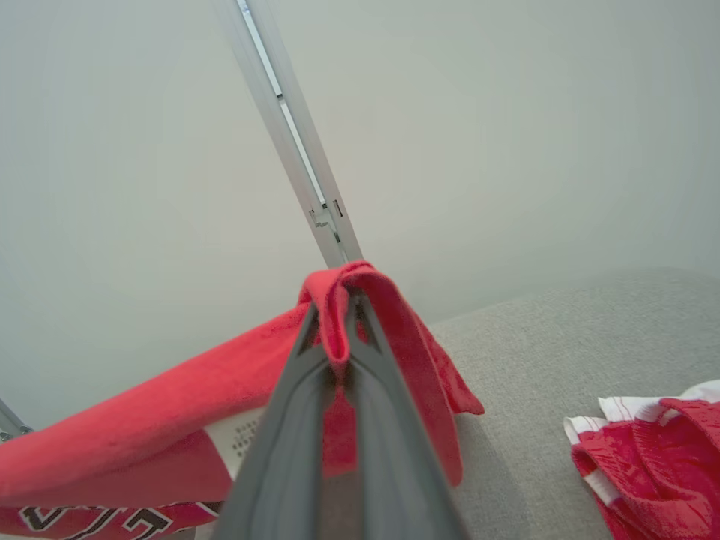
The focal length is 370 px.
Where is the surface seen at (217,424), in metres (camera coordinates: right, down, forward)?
(-0.050, 0.055, 0.126)

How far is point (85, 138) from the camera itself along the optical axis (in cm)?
63.2

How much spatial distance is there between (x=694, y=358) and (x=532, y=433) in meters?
0.153

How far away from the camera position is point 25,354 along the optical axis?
81.7 centimetres

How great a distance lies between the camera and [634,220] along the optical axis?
72.7cm

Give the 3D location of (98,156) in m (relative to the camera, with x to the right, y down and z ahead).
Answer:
(-0.491, -0.214, 0.645)

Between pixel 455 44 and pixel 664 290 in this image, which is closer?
pixel 664 290

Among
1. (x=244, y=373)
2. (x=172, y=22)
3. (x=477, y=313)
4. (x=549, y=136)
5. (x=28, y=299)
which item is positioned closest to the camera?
(x=244, y=373)

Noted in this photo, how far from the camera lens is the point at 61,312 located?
0.772m

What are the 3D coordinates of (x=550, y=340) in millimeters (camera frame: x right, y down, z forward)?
(194, 73, 394)

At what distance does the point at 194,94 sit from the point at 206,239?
0.878 ft

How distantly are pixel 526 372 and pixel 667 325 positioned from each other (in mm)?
141

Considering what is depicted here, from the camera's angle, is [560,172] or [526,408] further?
[560,172]

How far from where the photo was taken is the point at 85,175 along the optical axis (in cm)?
65.8

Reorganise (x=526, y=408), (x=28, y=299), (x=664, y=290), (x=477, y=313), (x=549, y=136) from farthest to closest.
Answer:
1. (x=28, y=299)
2. (x=549, y=136)
3. (x=477, y=313)
4. (x=664, y=290)
5. (x=526, y=408)

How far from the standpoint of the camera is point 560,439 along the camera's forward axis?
0.291 m

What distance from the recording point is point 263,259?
0.739m

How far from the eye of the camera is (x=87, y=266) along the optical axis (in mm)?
731

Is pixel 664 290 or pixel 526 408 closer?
pixel 526 408

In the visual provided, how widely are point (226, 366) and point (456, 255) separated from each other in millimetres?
670

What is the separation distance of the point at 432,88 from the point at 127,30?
0.523m

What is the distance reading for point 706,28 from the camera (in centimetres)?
60.4

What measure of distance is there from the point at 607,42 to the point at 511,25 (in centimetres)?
16.0
